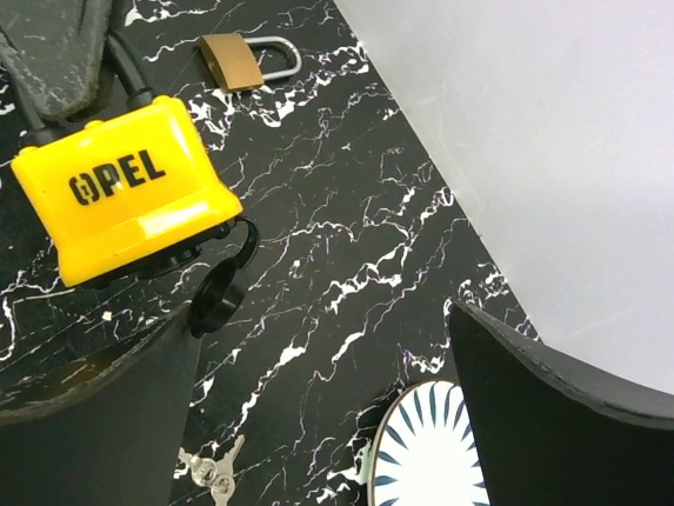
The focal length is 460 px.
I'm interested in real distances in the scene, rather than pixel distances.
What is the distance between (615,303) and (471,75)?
0.338m

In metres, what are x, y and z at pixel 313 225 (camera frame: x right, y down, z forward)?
(-0.024, -0.028, 0.464)

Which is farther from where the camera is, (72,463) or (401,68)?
(401,68)

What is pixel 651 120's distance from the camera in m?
0.457

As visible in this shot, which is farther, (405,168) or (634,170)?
(405,168)

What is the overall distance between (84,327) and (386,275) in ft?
0.994

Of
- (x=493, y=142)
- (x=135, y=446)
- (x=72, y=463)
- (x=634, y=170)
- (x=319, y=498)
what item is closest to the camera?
(x=72, y=463)

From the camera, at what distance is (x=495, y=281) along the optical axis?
0.643 meters

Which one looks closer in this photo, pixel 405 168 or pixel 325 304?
pixel 325 304

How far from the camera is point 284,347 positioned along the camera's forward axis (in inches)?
16.00

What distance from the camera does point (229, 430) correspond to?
0.357m

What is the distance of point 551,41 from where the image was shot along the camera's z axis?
1.539 ft

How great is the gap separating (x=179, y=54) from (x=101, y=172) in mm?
359

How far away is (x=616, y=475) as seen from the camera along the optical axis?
6.4cm

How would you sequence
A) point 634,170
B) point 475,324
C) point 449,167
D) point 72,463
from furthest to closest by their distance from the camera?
1. point 449,167
2. point 634,170
3. point 475,324
4. point 72,463

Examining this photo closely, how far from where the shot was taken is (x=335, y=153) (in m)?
0.511

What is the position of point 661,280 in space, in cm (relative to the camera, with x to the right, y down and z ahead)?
(37.8, 3.2, 53.5)

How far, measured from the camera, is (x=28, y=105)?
10.9 cm

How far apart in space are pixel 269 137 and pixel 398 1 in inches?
9.44

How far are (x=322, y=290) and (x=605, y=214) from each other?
0.344 metres

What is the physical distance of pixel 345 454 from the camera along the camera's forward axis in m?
0.417

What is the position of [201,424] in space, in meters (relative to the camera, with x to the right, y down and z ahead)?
(-0.102, 0.129, 0.345)

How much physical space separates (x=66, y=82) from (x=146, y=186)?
1.18 inches
